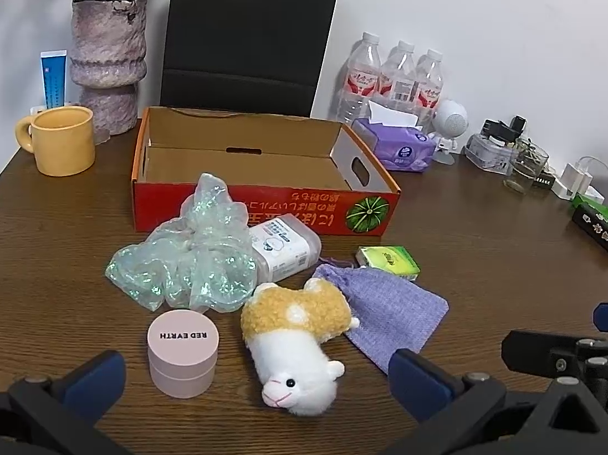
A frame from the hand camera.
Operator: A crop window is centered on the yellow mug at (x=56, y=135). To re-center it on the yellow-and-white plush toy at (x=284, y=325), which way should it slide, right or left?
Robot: Right.
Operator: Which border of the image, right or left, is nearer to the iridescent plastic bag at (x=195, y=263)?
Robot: Left.
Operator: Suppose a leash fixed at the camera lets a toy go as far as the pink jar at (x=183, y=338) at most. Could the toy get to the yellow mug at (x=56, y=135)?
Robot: No.
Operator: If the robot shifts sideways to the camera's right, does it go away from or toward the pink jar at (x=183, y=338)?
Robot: Away from.
